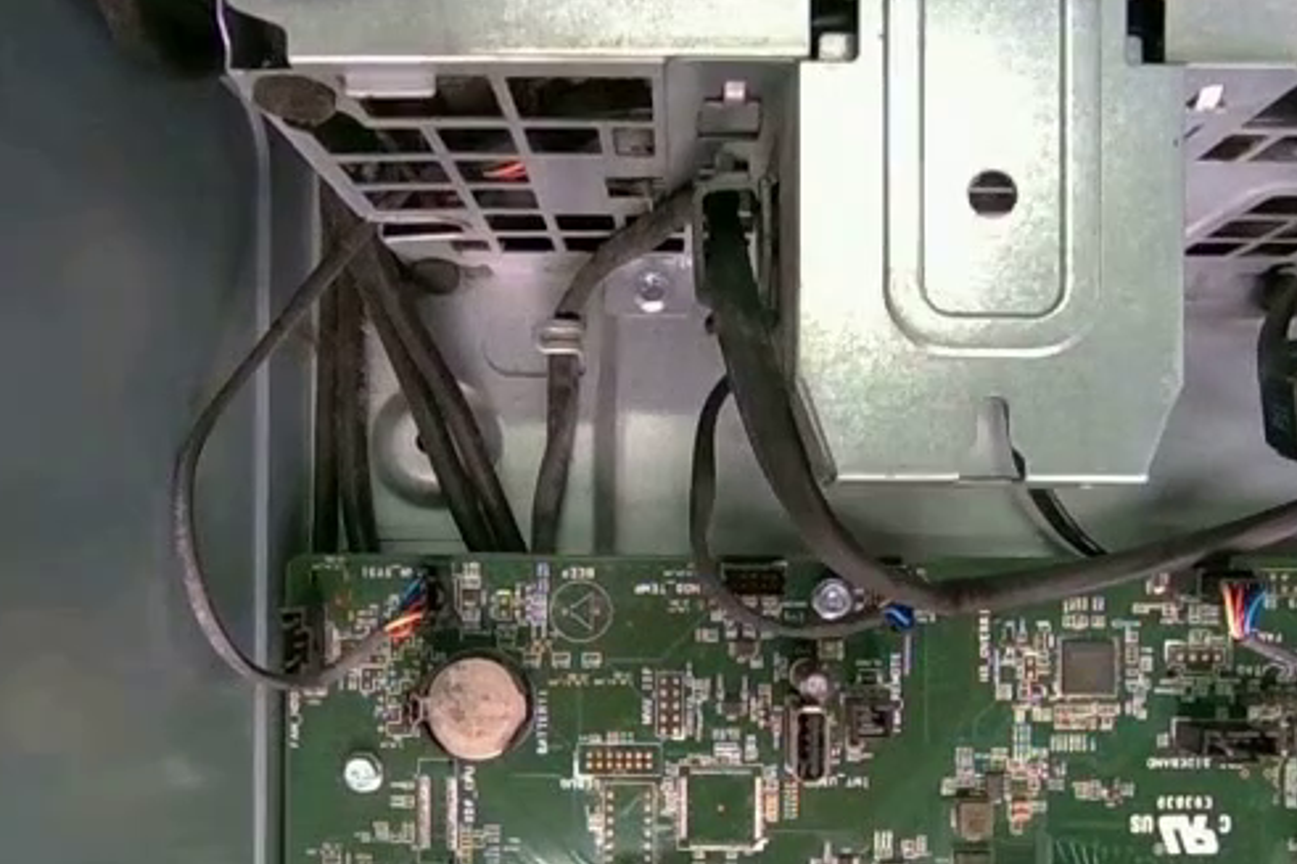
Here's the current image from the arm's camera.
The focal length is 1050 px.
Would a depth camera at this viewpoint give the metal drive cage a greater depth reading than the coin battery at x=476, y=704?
No.
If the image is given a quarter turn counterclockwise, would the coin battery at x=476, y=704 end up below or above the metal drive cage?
Below.
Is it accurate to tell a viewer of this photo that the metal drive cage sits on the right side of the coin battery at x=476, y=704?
Yes.
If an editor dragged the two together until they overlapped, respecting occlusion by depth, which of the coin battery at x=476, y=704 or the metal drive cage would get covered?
The coin battery.
